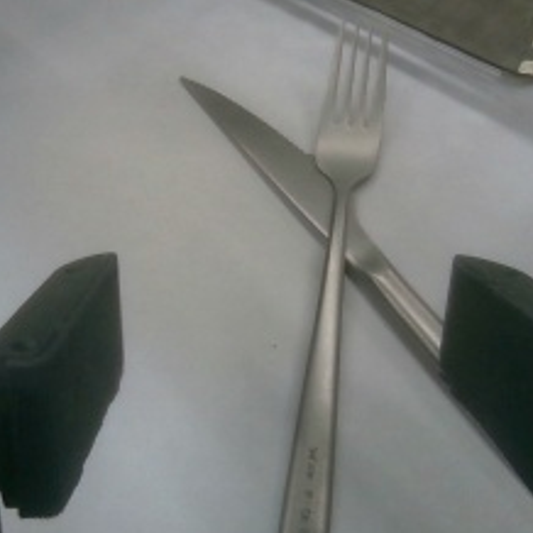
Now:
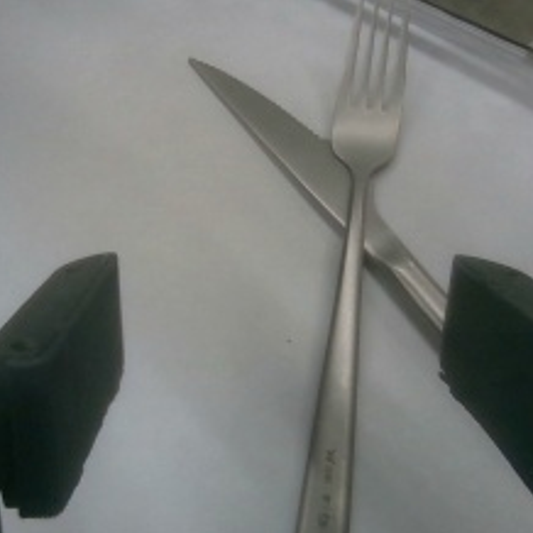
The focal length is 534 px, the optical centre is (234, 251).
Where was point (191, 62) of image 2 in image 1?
[183, 81]
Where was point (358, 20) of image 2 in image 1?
[340, 41]
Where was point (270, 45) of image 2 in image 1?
[258, 64]
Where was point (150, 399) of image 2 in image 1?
[141, 402]
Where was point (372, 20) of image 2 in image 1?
[354, 41]
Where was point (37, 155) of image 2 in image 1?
[34, 169]
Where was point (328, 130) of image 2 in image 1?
[313, 146]
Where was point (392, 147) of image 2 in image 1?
[373, 162]
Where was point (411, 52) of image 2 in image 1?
[391, 72]
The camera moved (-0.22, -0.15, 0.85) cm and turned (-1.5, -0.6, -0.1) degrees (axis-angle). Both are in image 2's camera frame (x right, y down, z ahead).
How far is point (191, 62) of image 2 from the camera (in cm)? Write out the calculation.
Match in image 1: (183, 81)
Lens distortion: small
Without the rotation = (183, 81) rotated by (1.5, 0.6, 0.1) degrees = (189, 66)
Shift in y = 66 - 62 = 4 px, too small to triangulate
Depth ~ 22.4 cm
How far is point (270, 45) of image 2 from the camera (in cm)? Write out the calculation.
Match in image 1: (258, 64)
Lens distortion: small
Without the rotation = (258, 64) rotated by (1.5, 0.6, 0.1) degrees = (264, 48)
Shift in x = 264 - 270 = -6 px, too small to triangulate
Depth ~ 22.5 cm
